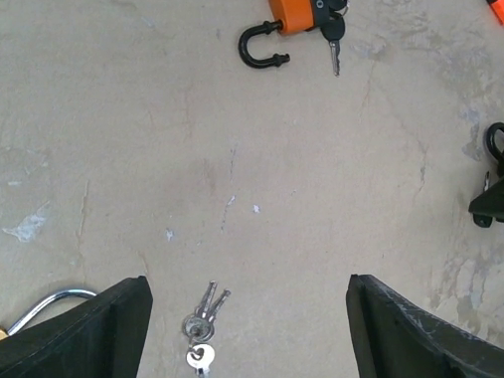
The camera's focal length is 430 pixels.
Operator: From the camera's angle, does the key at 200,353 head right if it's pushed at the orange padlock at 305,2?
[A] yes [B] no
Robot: A
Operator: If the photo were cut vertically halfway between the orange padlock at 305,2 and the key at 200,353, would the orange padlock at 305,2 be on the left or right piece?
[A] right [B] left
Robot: A
